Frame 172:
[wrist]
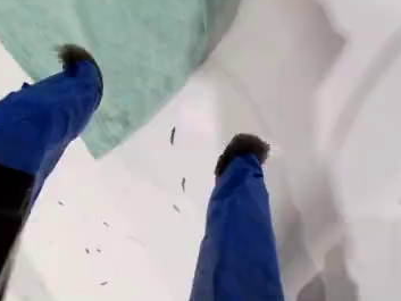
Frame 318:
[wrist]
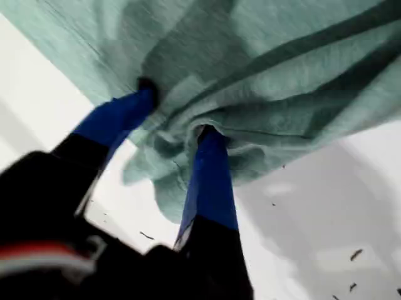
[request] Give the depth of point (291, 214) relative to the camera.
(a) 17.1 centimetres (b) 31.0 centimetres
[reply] (a) 17.1 centimetres
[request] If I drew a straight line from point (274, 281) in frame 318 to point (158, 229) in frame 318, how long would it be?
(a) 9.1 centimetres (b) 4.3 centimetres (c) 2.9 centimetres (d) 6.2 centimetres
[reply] (a) 9.1 centimetres
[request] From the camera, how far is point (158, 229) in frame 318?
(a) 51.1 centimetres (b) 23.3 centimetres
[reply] (b) 23.3 centimetres
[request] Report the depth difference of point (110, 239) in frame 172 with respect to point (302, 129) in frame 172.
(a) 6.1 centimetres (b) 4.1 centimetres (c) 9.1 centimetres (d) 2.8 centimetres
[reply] (a) 6.1 centimetres
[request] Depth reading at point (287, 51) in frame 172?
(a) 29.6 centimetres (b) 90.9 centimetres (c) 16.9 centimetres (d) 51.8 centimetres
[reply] (a) 29.6 centimetres
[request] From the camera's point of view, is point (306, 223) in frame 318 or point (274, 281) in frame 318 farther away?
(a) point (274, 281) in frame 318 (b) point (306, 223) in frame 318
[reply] (a) point (274, 281) in frame 318
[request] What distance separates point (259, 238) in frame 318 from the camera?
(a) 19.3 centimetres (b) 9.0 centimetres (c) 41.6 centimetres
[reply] (a) 19.3 centimetres
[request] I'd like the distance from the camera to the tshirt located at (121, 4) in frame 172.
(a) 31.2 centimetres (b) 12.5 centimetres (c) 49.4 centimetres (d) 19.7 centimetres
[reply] (a) 31.2 centimetres
